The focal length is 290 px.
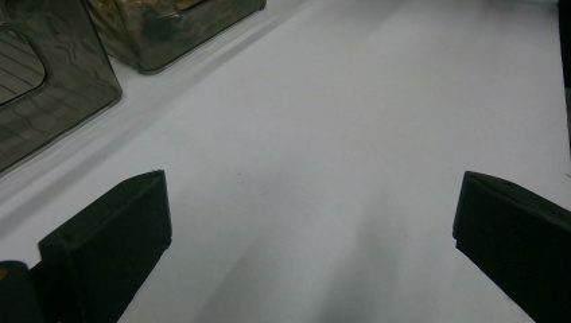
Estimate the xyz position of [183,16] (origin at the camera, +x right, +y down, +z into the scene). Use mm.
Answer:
(-72, -102, 205)

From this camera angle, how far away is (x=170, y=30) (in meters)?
0.20

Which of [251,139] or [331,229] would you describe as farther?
[251,139]

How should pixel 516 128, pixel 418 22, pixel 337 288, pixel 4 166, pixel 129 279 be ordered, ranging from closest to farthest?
pixel 129 279, pixel 337 288, pixel 4 166, pixel 516 128, pixel 418 22

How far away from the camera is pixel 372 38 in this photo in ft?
0.86

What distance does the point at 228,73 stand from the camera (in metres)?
0.21

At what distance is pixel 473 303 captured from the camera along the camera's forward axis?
0.409ft

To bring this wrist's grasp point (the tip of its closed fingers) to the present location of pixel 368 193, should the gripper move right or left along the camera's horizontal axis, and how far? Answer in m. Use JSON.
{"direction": "right", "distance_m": 0.035}

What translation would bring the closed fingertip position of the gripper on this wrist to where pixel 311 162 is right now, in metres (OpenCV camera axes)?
(0.005, -0.007, 0.054)

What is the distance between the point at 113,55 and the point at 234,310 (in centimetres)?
19.6

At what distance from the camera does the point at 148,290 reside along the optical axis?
11.9 cm

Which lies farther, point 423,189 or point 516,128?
point 516,128

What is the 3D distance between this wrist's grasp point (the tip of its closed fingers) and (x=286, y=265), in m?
0.04

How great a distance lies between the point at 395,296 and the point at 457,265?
3.6 cm

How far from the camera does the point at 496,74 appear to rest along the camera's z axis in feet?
0.79

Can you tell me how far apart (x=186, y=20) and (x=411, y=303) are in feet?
0.72

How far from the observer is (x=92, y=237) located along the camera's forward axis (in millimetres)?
56

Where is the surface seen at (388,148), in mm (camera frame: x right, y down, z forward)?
(63, -8, 179)

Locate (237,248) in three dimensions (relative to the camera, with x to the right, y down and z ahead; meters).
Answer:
(-0.022, 0.039, 0.133)

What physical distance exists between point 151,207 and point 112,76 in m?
0.14

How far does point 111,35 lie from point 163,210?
17.3 cm

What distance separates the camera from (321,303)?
120 millimetres

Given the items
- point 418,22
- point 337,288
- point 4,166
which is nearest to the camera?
point 337,288

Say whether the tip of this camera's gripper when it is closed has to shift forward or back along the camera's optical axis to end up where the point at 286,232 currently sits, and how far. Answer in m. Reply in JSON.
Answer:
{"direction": "forward", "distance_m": 0.026}

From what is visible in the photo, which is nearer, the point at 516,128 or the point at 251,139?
the point at 251,139

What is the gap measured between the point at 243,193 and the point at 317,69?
0.12m

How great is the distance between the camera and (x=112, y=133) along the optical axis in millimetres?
170
